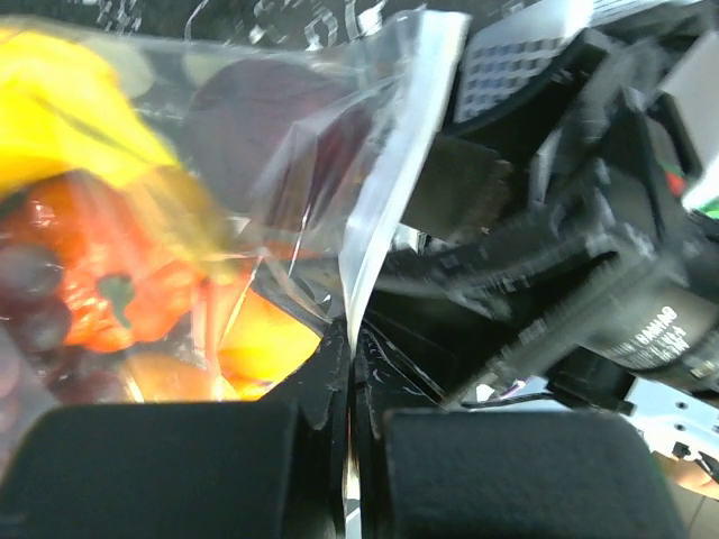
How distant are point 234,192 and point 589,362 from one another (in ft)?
1.27

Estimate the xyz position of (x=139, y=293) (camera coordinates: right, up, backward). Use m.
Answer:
(-0.103, -0.009, -0.202)

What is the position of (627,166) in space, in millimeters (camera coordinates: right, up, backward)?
(72, 29, -117)

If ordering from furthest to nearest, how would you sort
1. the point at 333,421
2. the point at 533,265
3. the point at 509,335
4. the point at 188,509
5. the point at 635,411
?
the point at 635,411
the point at 509,335
the point at 533,265
the point at 333,421
the point at 188,509

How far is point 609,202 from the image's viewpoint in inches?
4.25

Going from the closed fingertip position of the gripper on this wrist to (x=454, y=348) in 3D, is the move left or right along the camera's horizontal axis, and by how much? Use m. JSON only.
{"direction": "right", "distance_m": 0.035}

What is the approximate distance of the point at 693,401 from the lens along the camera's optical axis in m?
0.38

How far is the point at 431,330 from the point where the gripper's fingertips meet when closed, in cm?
2.7

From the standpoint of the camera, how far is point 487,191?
0.616 ft

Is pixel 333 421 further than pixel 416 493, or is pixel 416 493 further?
pixel 333 421

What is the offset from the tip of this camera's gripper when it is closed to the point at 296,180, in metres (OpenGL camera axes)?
(-0.028, 0.062, -0.052)

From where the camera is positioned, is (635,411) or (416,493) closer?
(416,493)

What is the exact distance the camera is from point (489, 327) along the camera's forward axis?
14.4 cm

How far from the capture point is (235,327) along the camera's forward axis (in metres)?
0.20

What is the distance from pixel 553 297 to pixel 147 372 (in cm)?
18.4

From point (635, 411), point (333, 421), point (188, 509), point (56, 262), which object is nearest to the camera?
point (188, 509)

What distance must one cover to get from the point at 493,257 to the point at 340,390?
60mm

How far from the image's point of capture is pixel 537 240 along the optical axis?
0.377 feet

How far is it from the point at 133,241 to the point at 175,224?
0.02m

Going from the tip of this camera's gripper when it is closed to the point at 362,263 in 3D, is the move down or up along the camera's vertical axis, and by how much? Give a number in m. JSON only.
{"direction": "up", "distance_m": 0.022}

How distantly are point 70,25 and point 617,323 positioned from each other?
238 millimetres

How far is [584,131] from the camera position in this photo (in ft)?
0.46

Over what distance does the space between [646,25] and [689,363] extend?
0.26 m

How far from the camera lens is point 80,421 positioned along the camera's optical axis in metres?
0.03

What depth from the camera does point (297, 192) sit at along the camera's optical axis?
0.20 meters

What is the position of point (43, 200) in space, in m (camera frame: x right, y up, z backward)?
(-0.137, 0.032, -0.186)

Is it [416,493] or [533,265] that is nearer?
[416,493]
